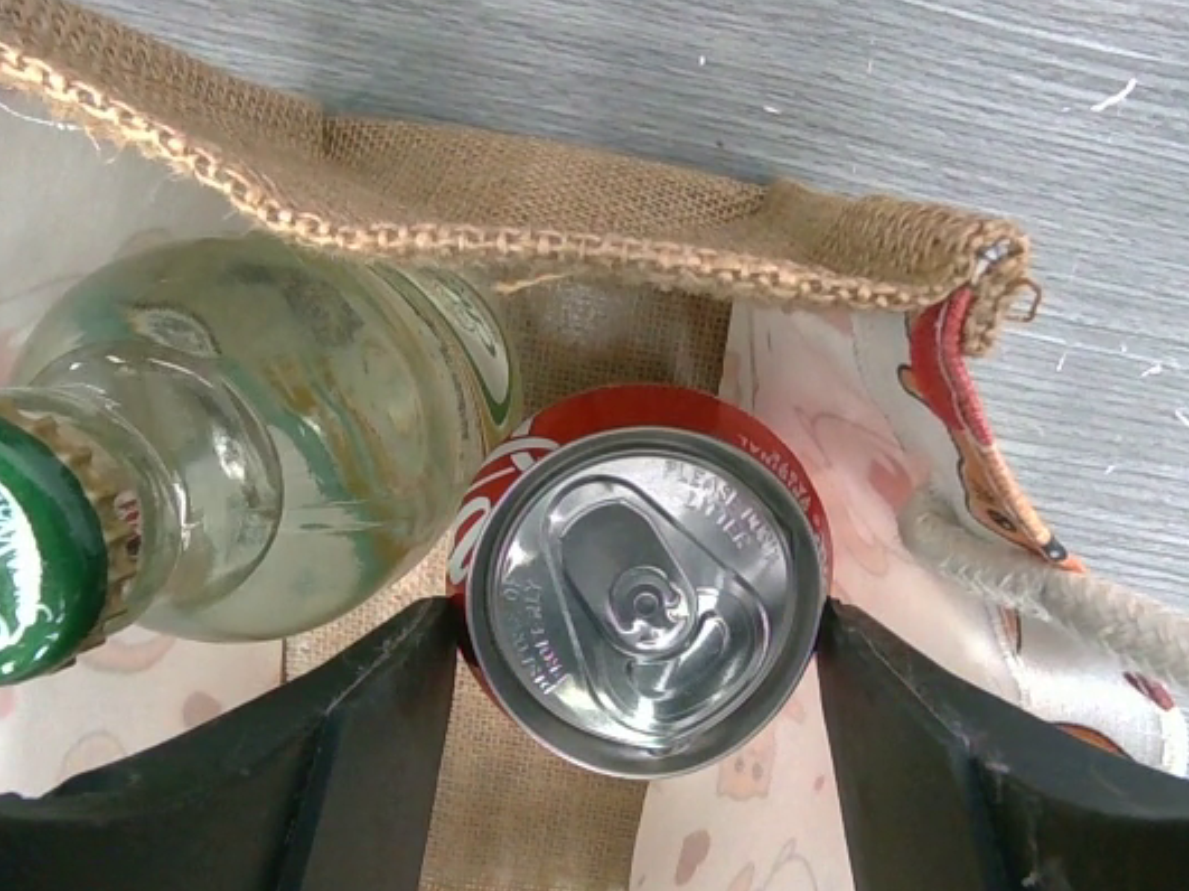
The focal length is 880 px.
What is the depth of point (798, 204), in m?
0.203
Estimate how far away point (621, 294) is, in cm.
23.6
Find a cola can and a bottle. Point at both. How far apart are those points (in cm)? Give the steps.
Cola can: at (639, 567), depth ~ 12.9 cm
Bottle: at (245, 426), depth ~ 10.7 cm
Offset in the image plane ~ 5.1 cm
Depth offset = 12.9 - 10.7 = 2.2 cm
Distance = sqrt(offset in the image plane**2 + depth offset**2) = sqrt(5.1**2 + 2.2**2) = 5.6 cm
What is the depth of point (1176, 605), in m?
0.261
